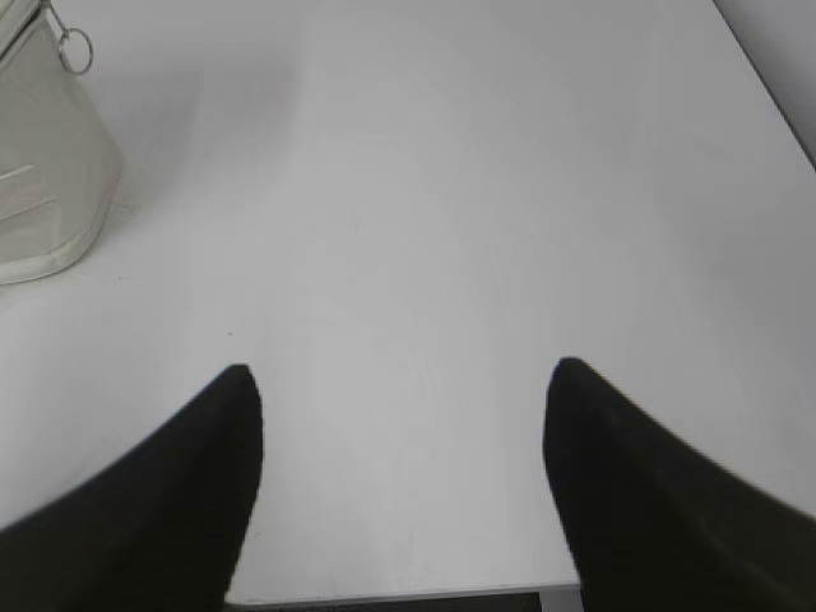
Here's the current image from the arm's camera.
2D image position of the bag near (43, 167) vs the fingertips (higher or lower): higher
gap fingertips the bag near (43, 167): 15 in
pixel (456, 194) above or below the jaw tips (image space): above
